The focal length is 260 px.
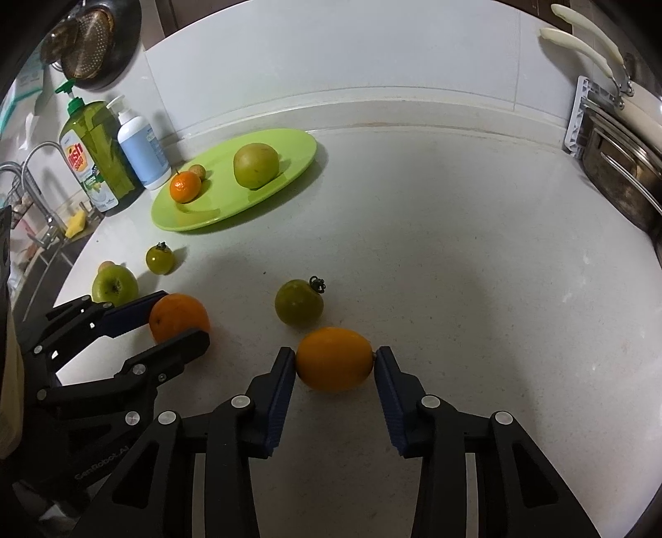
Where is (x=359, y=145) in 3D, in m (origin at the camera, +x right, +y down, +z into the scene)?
(0.032, -0.178, 0.292)

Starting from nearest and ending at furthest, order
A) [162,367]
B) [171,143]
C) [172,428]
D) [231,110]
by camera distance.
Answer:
[172,428], [162,367], [231,110], [171,143]

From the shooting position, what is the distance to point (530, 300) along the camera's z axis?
143 millimetres

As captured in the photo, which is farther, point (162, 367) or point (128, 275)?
point (128, 275)

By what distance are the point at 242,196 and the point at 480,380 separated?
0.265 m

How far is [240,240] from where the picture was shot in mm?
213

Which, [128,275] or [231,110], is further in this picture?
[231,110]

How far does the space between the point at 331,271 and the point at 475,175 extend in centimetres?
20.0

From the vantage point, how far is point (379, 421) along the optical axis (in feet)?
0.388

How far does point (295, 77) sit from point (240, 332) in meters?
0.356

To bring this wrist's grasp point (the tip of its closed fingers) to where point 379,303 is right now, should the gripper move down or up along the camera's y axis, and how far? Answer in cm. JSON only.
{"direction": "up", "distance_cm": 2.4}

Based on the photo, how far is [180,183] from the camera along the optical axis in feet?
0.800

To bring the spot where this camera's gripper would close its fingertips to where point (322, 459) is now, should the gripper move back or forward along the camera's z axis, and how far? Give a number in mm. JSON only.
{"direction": "back", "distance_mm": 19}

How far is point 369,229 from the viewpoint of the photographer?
0.653 feet

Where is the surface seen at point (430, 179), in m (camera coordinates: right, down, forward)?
(0.099, -0.108, 0.233)

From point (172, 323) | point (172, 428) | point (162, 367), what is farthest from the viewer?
point (172, 323)

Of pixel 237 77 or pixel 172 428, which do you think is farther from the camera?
pixel 237 77

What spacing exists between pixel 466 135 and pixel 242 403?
411 mm

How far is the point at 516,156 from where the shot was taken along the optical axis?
0.850 ft

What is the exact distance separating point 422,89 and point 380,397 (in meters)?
0.400

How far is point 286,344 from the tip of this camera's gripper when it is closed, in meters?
0.038

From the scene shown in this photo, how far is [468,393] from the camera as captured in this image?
0.119 meters

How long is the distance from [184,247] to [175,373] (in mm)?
158

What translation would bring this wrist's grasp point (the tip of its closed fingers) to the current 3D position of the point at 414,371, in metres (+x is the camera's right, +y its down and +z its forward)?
(0.044, 0.012, 0.003)

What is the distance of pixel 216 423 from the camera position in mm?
63

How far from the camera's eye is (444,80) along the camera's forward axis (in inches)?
10.33

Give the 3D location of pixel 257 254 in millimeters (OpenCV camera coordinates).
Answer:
(-62, -24, 200)
